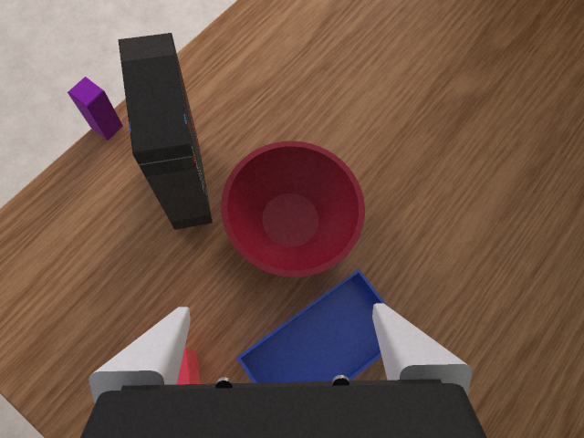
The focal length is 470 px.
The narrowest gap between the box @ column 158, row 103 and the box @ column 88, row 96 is 39 mm.
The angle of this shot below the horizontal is 71°.
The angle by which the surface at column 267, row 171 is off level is 51°.
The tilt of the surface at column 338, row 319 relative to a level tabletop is 0°.
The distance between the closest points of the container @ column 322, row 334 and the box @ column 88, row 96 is 206 mm.
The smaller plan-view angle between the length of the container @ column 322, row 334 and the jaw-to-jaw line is 35°.
